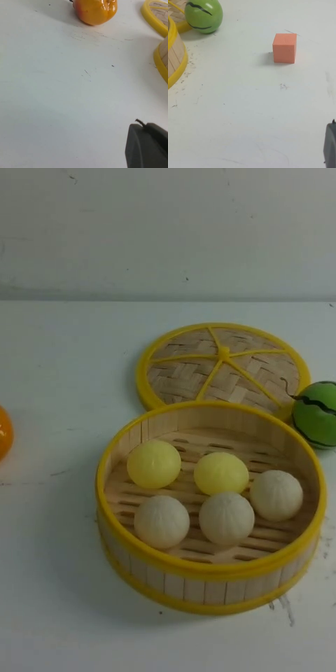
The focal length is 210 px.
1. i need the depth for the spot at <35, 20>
35.8cm
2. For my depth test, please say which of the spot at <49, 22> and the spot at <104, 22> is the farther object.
the spot at <104, 22>
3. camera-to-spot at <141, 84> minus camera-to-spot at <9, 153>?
17.0cm
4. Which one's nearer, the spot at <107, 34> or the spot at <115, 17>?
the spot at <107, 34>
